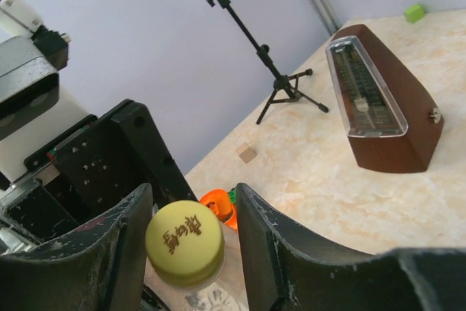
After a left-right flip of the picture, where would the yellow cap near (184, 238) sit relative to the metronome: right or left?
right

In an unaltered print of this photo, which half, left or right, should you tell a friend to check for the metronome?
right

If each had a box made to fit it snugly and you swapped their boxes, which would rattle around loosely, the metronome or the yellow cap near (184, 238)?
the yellow cap

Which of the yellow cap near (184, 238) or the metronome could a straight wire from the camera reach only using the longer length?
the metronome

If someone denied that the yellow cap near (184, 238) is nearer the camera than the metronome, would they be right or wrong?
wrong

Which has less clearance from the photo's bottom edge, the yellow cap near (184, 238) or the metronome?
the yellow cap

